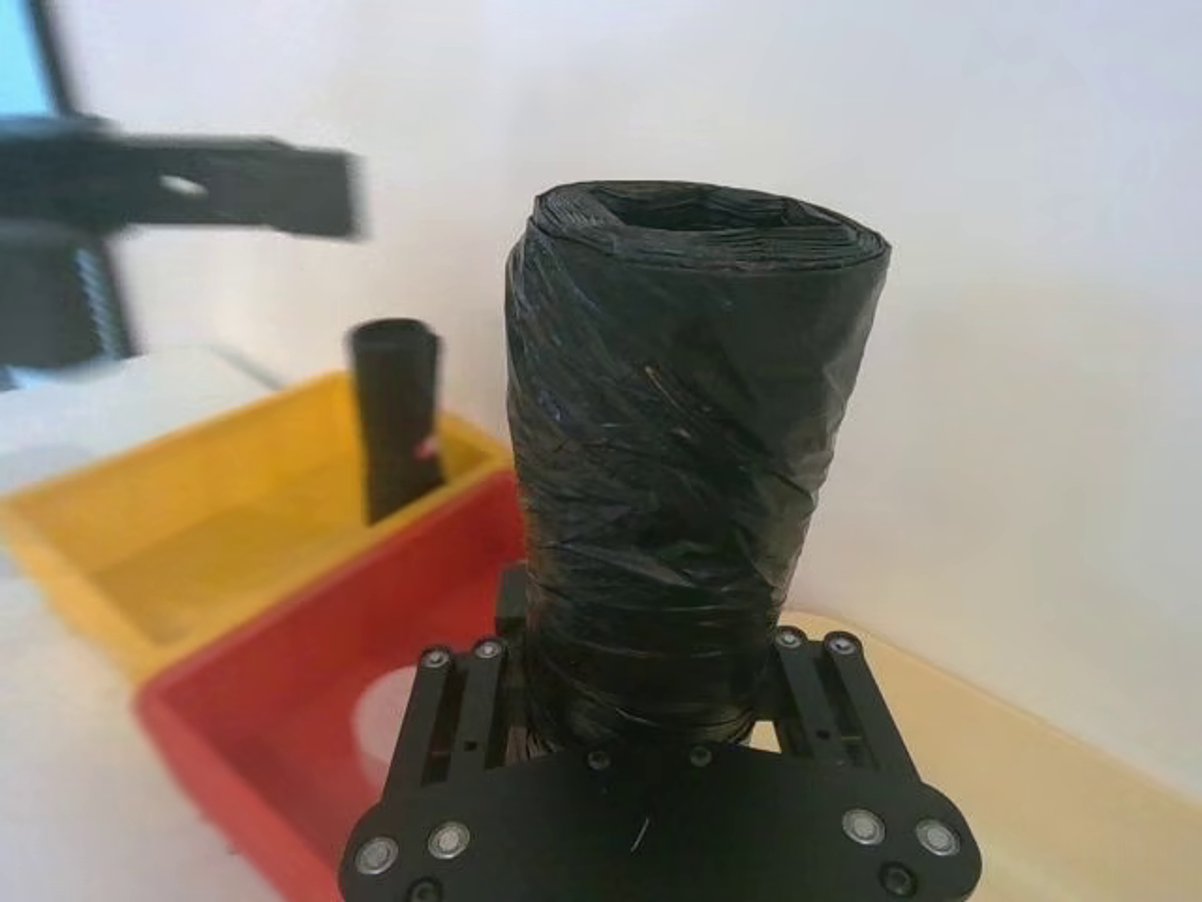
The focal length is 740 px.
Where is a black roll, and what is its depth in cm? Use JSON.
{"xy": [690, 320], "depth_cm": 8.6}
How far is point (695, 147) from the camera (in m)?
0.333
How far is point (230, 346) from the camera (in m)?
0.706
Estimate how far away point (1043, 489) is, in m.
0.296
